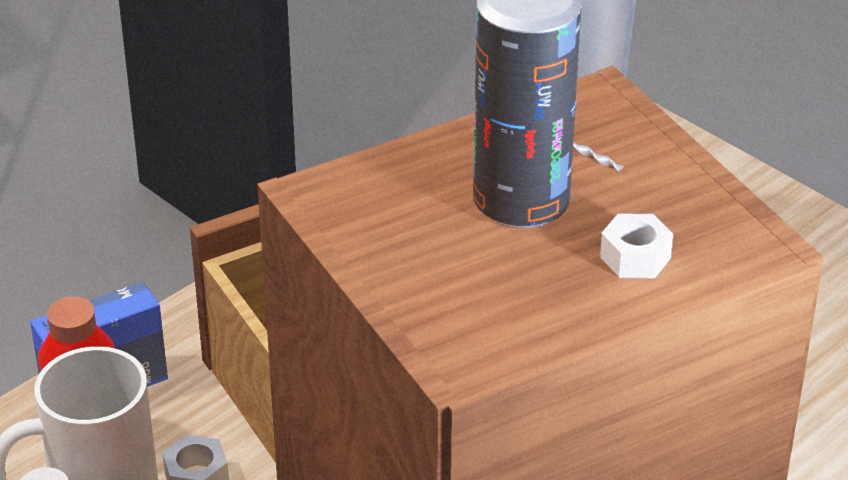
Input: Which is at a greater distance from the camera, the point at <640, 74> or the can located at <525, 109>?
Output: The point at <640, 74>.
Input: Which is at a greater distance from the camera, the nut located at <636, 245> or the point at <233, 385>?
Output: The point at <233, 385>.
Input: Which is at a greater distance from the camera, the point at <226, 154> or the point at <614, 8>?
Output: The point at <226, 154>.
Input: Which is at a greater distance from the camera, the point at <91, 62> or the point at <216, 221>?
Output: The point at <91, 62>.
Input: What distance is the point at <389, 74> from the camera at?
Output: 3.33 m.
Input: I'd like to know the distance between the nut located at <636, 245> and the point at <640, 74>.
Output: 2.28 m.
